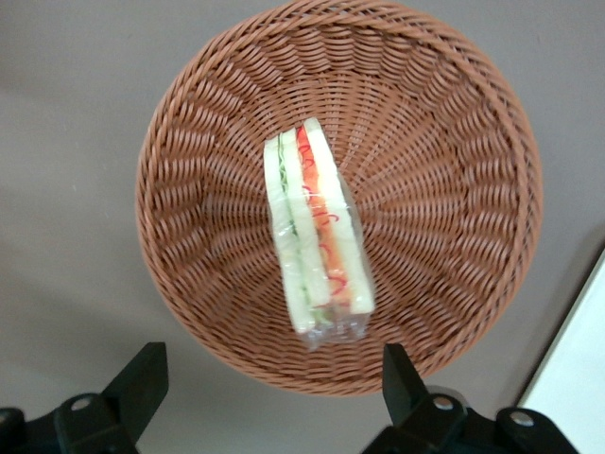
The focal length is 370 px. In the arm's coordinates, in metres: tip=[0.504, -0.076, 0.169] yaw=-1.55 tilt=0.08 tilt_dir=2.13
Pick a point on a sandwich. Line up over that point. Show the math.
Sandwich: pixel (317, 245)
Where the gripper would land: (289, 306)
Gap right in the image ≈ 0.016 m
Gap up in the image ≈ 0.032 m
Image right, in the arm's axes = (cos(yaw), sin(yaw)) = (cos(-1.55), sin(-1.55)) = (0.021, -1.000)
Image up, in the arm's axes = (-sin(yaw), cos(yaw)) = (1.000, 0.021)
Move = gap right × image right + gap up × image up = 0.016 × (0.021, -1.000) + 0.032 × (1.000, 0.021) = (0.032, -0.015) m
Goal = tip + move = (0.504, -0.076) + (0.032, -0.015) = (0.536, -0.091) m
Distance to move = √(0.032² + (-0.015)²) = 0.035 m
Lined up already (within 0.02 m)? 0.035 ≥ 0.02, so no
